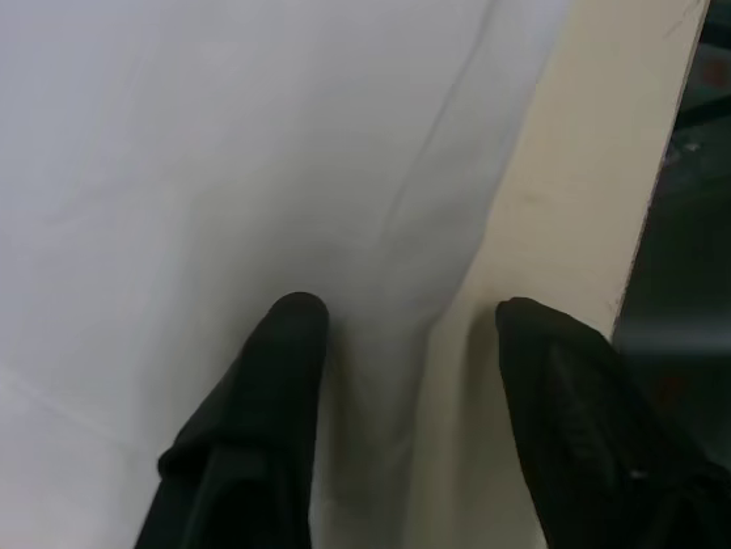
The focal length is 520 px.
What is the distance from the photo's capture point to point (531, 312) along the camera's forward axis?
0.092 metres

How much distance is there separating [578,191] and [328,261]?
5.3 cm

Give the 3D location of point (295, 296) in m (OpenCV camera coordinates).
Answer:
(-0.012, 0.004, 0.089)

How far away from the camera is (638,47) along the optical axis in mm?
111

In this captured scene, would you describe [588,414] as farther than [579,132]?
No

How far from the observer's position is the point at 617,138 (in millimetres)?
107

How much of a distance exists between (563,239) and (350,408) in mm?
56

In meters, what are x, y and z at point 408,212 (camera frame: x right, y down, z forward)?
(0.008, -0.012, 0.099)

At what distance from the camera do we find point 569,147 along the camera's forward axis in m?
0.104

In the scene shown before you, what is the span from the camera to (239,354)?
78 mm

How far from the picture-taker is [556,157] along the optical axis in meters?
0.104

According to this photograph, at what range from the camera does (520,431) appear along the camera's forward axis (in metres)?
0.081

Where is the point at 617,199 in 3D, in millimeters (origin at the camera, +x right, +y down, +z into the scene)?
(52, -15, 105)

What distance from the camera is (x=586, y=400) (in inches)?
2.63

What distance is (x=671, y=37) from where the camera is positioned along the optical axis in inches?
4.42

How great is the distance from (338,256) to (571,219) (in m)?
0.049

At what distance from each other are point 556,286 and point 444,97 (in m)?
0.044

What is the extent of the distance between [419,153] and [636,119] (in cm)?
4.9

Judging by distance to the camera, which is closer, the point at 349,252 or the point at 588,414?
the point at 588,414
